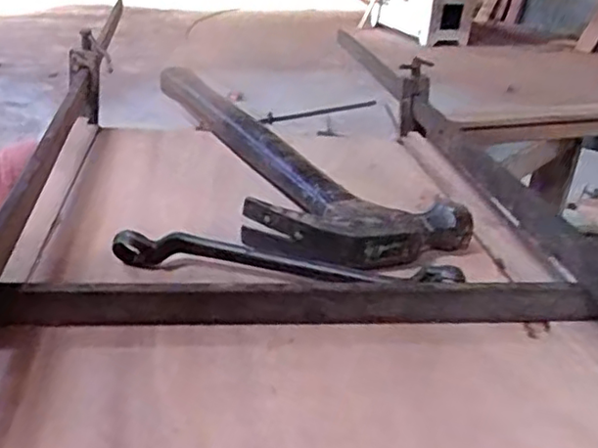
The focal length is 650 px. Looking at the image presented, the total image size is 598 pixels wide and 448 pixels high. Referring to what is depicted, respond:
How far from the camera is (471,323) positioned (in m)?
0.345

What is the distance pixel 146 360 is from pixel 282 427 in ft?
0.243

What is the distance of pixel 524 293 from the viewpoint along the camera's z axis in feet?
1.118

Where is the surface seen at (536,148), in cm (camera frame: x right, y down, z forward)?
(26.9, -8.6, 74.5)

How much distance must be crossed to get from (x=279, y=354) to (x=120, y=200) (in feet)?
0.642

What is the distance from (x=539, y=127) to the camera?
73.5 cm

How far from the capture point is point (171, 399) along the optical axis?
27.7 cm

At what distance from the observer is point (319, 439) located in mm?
263

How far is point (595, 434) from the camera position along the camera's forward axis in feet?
0.907

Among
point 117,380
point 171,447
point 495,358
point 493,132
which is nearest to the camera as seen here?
point 171,447

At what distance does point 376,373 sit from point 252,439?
74 millimetres

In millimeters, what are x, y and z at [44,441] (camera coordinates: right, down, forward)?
(-99, 85, 248)

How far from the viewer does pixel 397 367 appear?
31.2 centimetres

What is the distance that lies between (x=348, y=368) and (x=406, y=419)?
4.0 cm

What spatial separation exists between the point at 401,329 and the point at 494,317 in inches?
2.04

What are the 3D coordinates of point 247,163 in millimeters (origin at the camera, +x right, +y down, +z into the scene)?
(-42, -48, 519)

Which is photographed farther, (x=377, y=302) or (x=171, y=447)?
(x=377, y=302)

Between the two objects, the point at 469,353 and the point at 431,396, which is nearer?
the point at 431,396

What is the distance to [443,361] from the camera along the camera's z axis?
0.318m

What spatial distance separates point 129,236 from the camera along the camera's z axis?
356 millimetres

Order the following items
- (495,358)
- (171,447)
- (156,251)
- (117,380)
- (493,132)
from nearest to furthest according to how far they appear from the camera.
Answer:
(171,447) < (117,380) < (495,358) < (156,251) < (493,132)

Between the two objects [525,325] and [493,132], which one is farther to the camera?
[493,132]

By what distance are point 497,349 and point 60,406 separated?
0.208m
